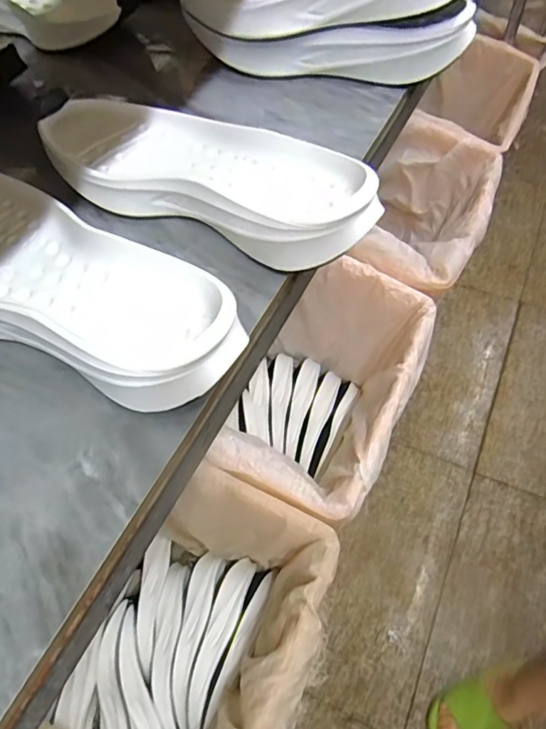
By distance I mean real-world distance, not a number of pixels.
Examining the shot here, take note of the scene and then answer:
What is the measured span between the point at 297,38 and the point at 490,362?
1.166 m

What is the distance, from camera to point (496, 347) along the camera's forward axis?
152.6 cm

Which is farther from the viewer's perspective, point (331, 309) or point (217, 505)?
point (331, 309)

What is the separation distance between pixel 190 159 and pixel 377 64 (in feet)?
0.783

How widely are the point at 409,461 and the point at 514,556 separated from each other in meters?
0.308

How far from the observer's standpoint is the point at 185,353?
0.295 m

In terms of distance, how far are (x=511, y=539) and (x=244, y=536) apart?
2.315ft

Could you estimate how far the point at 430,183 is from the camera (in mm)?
1289

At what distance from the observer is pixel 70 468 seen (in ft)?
0.956

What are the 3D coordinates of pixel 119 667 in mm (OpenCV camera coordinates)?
(-256, 507, 842)

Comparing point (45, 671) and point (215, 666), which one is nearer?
point (45, 671)

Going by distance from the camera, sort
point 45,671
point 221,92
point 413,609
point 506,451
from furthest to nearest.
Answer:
point 506,451, point 413,609, point 221,92, point 45,671

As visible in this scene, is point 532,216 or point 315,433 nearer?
point 315,433

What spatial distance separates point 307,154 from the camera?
39.1 cm

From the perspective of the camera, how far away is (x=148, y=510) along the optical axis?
28.6 cm

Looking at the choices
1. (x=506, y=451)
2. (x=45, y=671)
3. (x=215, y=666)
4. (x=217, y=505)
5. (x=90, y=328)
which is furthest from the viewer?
(x=506, y=451)

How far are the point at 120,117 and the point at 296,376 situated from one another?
803 mm

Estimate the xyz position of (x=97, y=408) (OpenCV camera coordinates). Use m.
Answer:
(-0.108, 0.027, 0.315)

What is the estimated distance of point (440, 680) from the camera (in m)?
1.040

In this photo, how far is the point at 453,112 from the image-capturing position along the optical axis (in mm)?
1655

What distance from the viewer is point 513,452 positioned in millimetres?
1324

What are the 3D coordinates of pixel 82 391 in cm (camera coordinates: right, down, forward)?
(-11.9, 1.7, 32.2)

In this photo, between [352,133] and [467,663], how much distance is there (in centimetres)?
105.6
